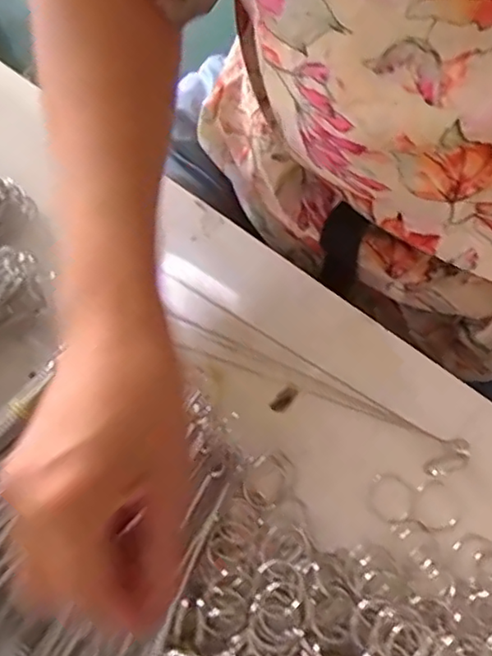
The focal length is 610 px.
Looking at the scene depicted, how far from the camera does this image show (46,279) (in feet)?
1.224

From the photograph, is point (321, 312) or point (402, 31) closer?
point (402, 31)

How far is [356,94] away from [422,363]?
182 millimetres

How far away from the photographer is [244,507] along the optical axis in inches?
13.29

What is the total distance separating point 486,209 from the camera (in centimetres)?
22.9

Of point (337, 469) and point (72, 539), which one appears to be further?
point (337, 469)

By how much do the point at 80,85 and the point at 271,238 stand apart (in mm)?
161

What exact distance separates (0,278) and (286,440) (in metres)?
0.186

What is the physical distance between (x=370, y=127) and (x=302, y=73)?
35mm

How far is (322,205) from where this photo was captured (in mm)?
334

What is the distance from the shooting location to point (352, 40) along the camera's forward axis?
202mm

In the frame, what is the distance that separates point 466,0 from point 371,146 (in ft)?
0.212

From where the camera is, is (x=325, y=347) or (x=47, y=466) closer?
(x=47, y=466)

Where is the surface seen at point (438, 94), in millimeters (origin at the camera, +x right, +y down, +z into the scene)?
(66, -80, 197)

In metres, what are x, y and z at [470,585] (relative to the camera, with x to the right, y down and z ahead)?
(0.116, 0.130, 0.316)

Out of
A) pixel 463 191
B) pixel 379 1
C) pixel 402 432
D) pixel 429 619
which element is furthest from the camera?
pixel 402 432

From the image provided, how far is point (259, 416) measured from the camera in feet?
1.168

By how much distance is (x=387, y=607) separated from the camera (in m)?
0.309

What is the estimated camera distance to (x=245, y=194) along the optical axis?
0.407 m

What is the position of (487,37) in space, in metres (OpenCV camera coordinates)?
(0.077, -0.092, 0.178)

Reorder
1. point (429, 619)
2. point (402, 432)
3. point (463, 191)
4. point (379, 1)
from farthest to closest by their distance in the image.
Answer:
point (402, 432)
point (429, 619)
point (463, 191)
point (379, 1)

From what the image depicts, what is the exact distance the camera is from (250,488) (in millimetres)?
344

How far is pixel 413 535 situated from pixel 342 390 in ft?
0.275
